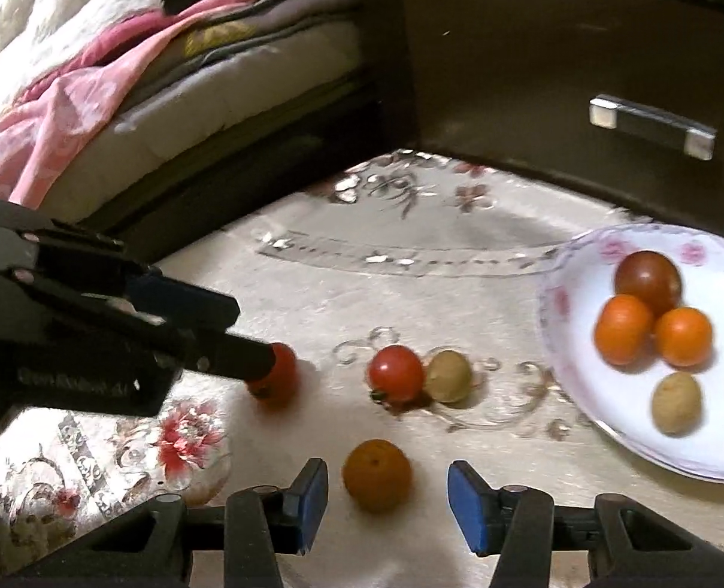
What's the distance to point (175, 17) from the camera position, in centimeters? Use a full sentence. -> The camera is separated from point (175, 17) by 34.4 centimeters.
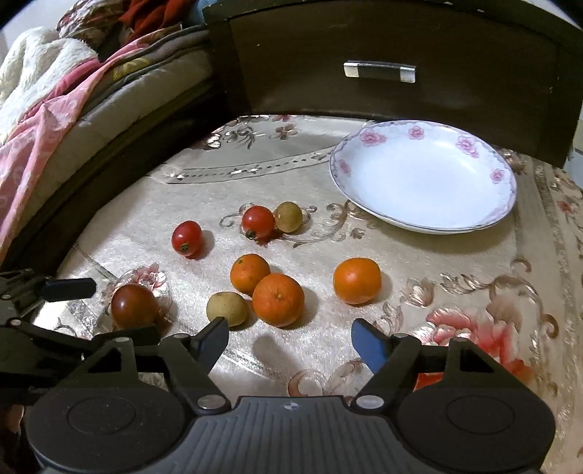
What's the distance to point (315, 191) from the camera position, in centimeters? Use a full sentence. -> The camera is separated from point (315, 191) by 26.6 centimeters.
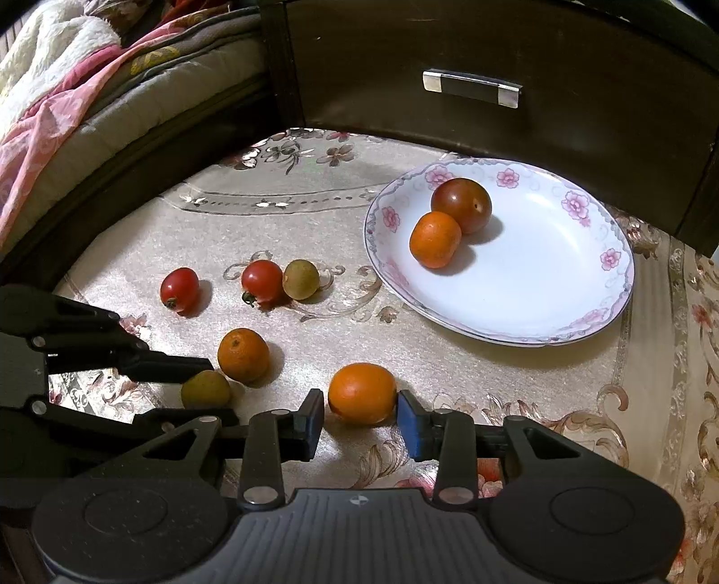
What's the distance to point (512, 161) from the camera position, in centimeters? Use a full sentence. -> The camera is separated from point (512, 161) by 23.5 centimeters.
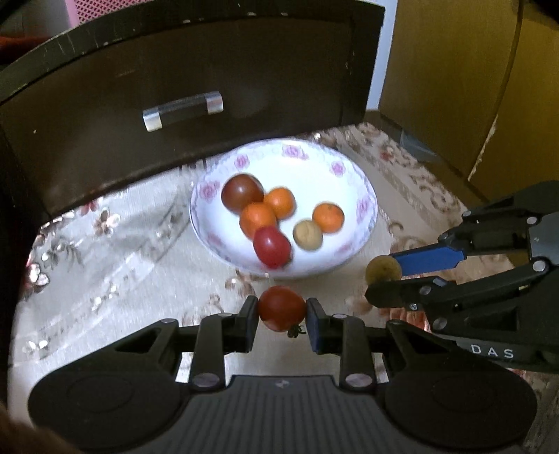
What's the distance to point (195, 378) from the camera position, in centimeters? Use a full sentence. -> The camera is separated from point (195, 378) by 6.1 centimeters.
